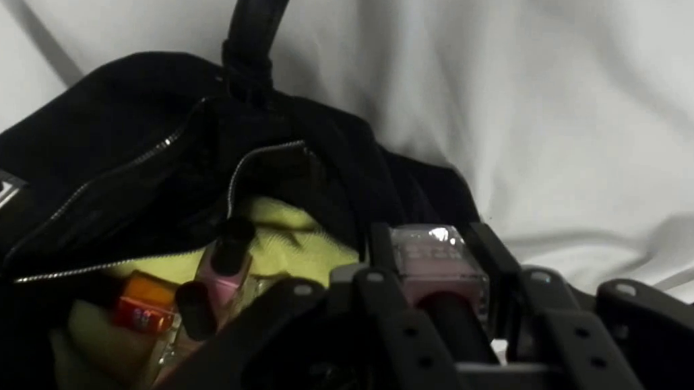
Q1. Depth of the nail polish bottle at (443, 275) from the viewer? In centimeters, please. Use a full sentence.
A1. Looking through the camera, the nail polish bottle at (443, 275) is about 14.2 centimeters away.

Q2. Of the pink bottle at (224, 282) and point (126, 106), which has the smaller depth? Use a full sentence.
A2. Comparing how far the pink bottle at (224, 282) and point (126, 106) are from the camera, the nearer is point (126, 106).

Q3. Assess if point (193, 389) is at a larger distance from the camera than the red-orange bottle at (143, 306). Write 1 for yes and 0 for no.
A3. 0

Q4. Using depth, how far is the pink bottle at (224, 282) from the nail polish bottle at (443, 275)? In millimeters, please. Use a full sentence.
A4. The straight-line distance between the pink bottle at (224, 282) and the nail polish bottle at (443, 275) is 162 millimeters.

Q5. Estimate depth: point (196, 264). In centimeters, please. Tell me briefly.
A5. From the lens, point (196, 264) is about 30.3 centimeters away.

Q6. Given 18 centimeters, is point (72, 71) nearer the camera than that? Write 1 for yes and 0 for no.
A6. 0

